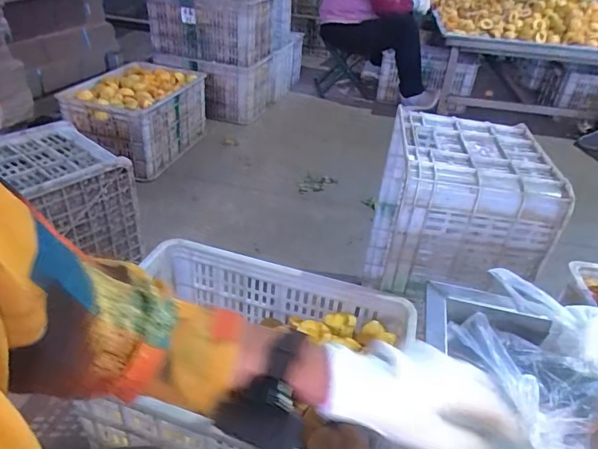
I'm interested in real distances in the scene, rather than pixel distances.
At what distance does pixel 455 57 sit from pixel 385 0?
481 mm

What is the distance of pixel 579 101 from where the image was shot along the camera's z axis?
213.6cm

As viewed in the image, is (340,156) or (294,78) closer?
(340,156)

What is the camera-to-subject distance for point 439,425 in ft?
1.094

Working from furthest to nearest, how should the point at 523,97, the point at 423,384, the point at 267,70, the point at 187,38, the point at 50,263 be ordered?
the point at 523,97 > the point at 267,70 > the point at 187,38 > the point at 423,384 > the point at 50,263

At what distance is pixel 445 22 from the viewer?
7.364 ft

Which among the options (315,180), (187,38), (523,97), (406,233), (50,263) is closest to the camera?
(50,263)

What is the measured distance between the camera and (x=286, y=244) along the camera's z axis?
1463 mm

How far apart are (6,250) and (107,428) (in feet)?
1.882

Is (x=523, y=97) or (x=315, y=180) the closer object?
(x=315, y=180)

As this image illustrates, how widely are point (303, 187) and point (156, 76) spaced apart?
0.848m

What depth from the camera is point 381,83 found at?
2.483 metres

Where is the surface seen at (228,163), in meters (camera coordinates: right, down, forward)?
(-0.296, -0.254, 1.818)

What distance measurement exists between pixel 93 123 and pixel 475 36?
1618 millimetres

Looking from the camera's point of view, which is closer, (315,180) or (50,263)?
(50,263)

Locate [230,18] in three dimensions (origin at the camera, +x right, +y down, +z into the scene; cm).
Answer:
(-30.6, -92.0, 195.2)

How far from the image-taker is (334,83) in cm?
270.7

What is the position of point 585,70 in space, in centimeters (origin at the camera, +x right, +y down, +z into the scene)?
(132.4, -70.9, 201.3)

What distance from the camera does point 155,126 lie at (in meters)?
1.603

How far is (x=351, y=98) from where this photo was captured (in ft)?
8.593

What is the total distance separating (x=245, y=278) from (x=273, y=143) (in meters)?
1.243

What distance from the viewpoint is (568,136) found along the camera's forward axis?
2.112m

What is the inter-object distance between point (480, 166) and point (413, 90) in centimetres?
166.6
